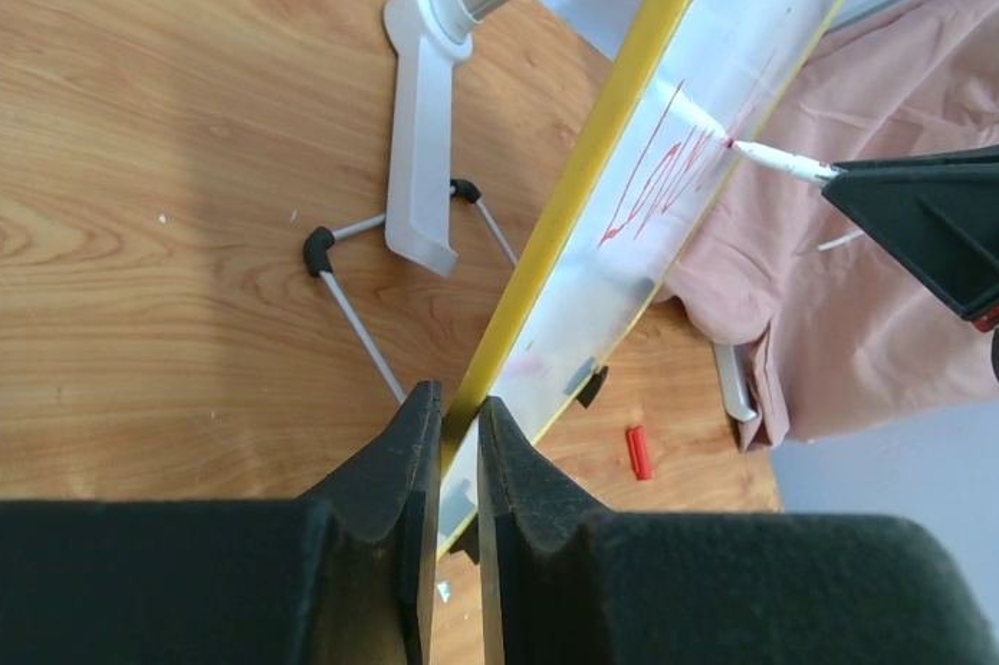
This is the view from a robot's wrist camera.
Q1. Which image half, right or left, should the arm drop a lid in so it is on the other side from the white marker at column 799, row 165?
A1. left

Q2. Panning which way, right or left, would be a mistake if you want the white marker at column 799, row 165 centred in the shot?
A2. left

